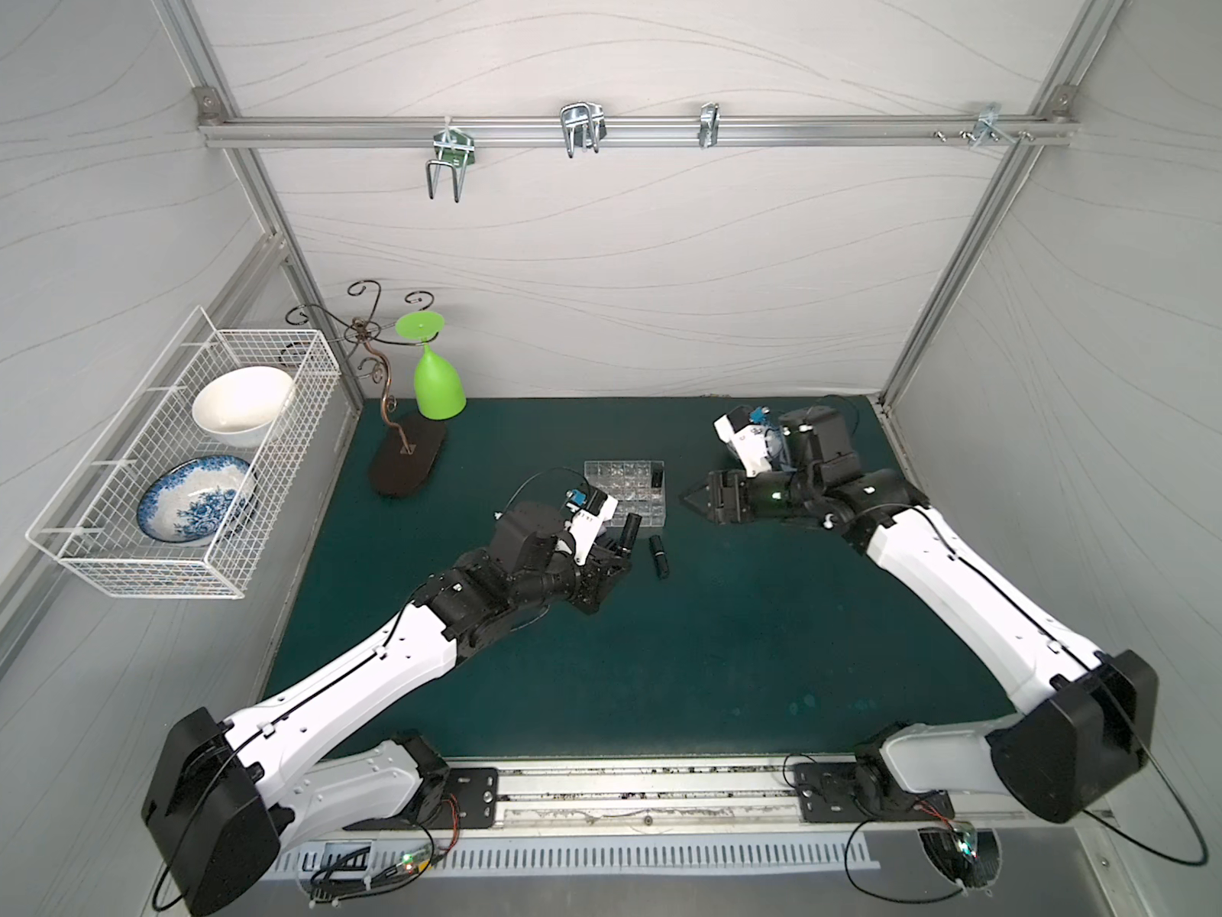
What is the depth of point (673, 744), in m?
0.794
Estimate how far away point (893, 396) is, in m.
1.254
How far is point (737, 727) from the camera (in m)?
0.819
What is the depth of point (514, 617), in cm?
57.3
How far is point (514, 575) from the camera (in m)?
0.571
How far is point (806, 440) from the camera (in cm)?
61.0
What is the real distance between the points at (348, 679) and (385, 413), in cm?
62.3
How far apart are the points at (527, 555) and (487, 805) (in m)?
0.400
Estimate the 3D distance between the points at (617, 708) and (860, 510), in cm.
48.5
